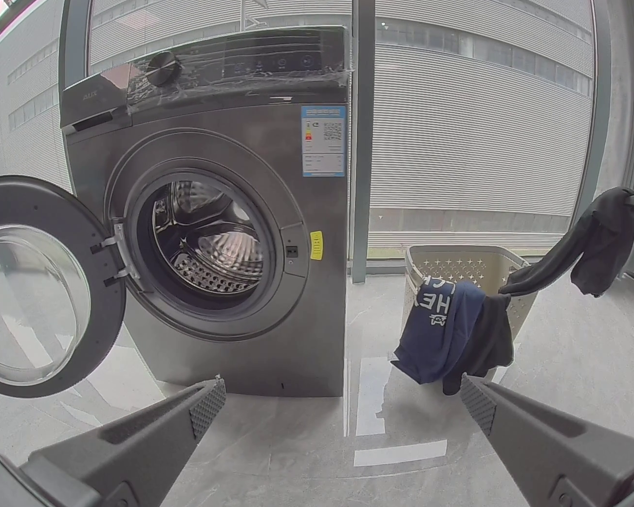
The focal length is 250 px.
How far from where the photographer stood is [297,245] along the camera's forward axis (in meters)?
0.46

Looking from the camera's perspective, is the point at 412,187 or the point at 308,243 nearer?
the point at 308,243

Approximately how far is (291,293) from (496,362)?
57.9 cm

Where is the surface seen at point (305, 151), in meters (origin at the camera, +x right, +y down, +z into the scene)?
(-0.020, -0.161, 0.385)

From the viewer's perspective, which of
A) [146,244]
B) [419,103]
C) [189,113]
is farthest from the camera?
[419,103]

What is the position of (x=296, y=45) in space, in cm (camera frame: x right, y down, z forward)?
(-3.6, -31.0, 31.5)

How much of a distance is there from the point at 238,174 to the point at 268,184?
0.06 metres

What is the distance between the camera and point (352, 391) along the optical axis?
27.29 inches

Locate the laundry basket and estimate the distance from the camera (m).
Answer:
[455, 250], 0.757 m

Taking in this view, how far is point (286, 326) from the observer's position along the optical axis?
54.3cm

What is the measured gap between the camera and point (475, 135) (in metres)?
1.02

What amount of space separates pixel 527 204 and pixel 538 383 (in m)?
1.04

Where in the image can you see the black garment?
[594, 238]

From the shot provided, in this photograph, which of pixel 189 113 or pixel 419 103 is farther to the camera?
pixel 419 103

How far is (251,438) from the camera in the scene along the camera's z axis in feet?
1.87

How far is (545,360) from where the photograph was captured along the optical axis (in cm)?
66.8

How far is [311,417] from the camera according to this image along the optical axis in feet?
2.05

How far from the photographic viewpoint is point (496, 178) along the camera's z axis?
111.3 cm

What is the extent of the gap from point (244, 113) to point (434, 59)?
3.424 feet

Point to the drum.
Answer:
(205, 247)
